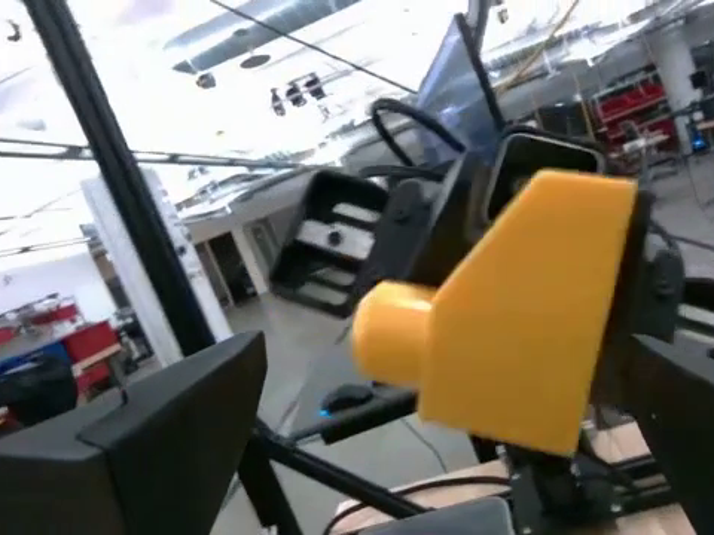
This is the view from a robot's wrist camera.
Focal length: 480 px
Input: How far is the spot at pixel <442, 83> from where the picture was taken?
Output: It's about 96.7cm away.
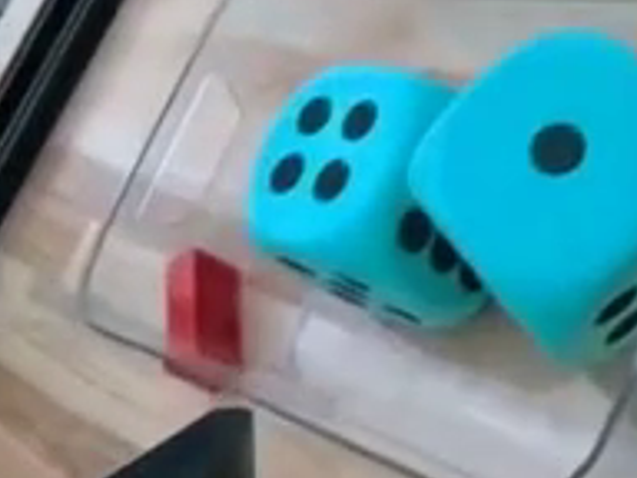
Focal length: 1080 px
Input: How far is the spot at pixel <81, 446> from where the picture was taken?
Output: It's about 57.5cm away.
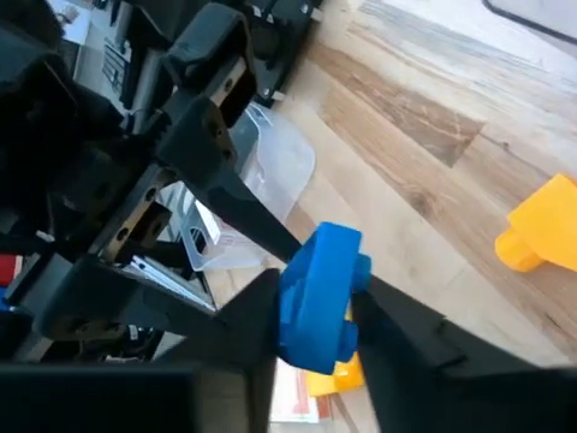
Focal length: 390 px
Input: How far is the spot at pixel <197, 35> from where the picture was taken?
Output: It's about 15.2cm away.
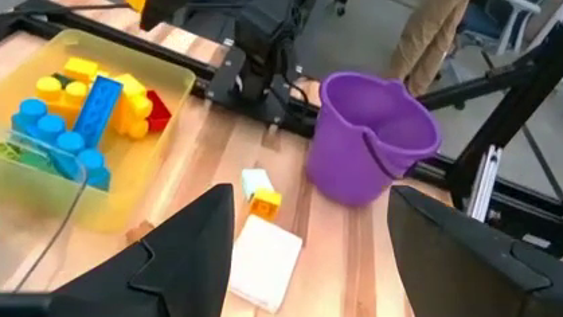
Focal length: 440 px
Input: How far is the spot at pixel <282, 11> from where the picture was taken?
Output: It's about 57.9cm away.
